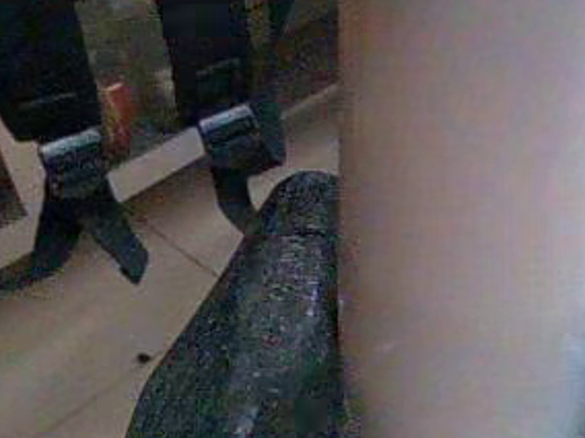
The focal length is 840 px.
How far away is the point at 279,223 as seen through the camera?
7.4cm

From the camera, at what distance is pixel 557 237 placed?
0.055 metres

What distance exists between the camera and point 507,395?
0.061 m

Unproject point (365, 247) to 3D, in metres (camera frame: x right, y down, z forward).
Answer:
(0.005, 0.002, 0.061)

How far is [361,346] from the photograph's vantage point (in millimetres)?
66

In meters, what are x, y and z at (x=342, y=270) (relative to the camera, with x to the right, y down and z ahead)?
(0.004, 0.004, 0.066)

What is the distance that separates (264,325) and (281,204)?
0.050 feet

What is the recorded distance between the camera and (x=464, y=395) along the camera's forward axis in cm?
6.2

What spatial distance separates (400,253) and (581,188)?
0.044 ft

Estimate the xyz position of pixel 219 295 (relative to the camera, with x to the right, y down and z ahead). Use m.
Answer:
(-0.006, 0.006, 0.070)

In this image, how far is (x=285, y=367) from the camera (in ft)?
0.202

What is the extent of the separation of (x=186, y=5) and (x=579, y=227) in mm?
409

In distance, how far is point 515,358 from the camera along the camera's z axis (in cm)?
5.9

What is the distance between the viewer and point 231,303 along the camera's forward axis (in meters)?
0.068

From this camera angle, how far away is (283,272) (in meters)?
0.069
